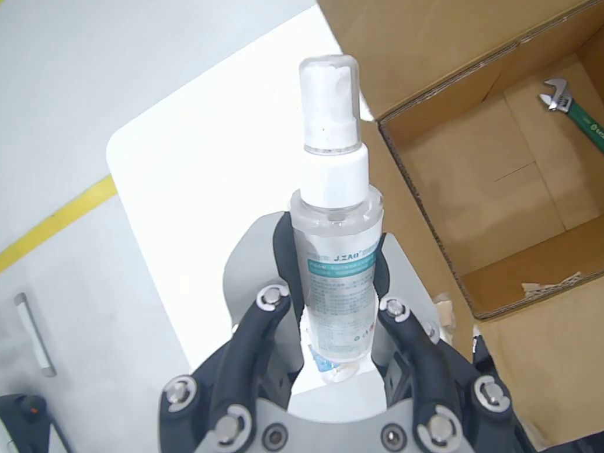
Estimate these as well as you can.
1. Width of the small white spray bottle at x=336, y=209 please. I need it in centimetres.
3.7 centimetres
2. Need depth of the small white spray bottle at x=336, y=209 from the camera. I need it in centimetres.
10.6 centimetres
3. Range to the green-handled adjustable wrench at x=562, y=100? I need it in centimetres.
37.9 centimetres
